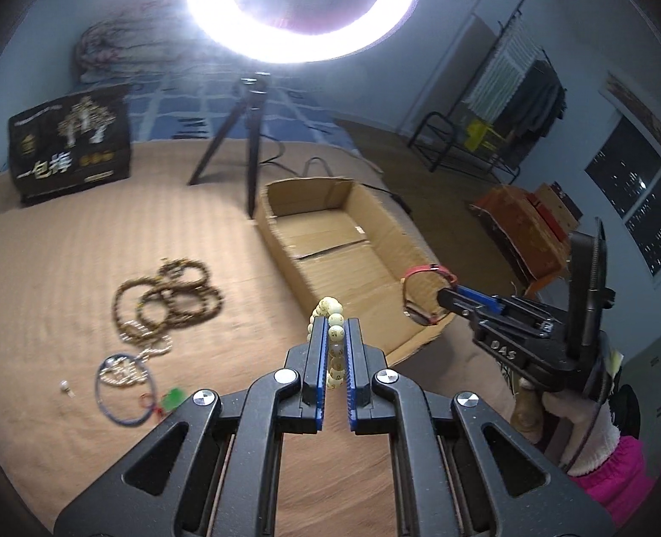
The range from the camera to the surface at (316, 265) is 33.9 cm.
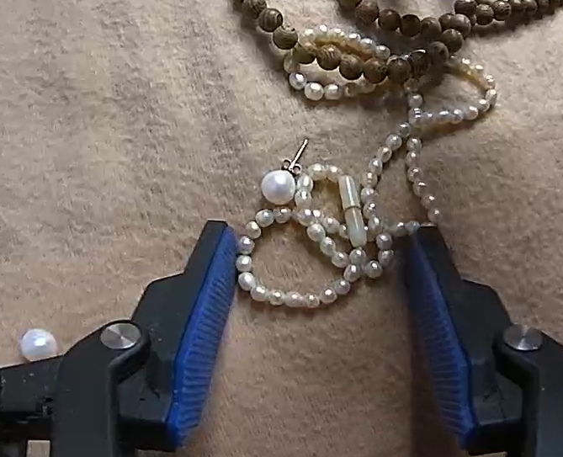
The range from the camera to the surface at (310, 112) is 13.1 cm.
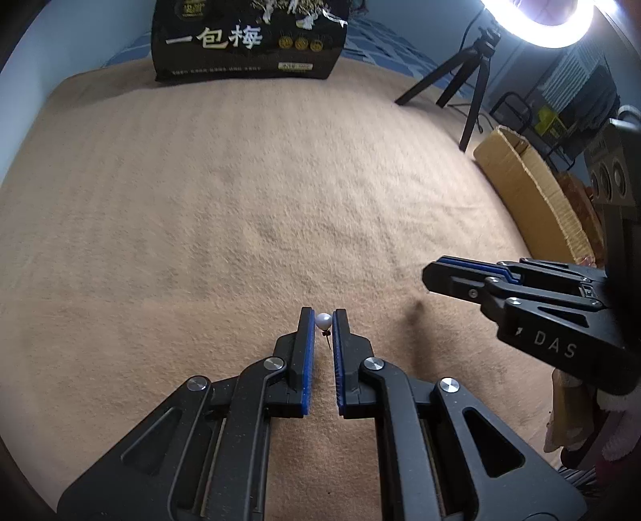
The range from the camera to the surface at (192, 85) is 20.8 cm.
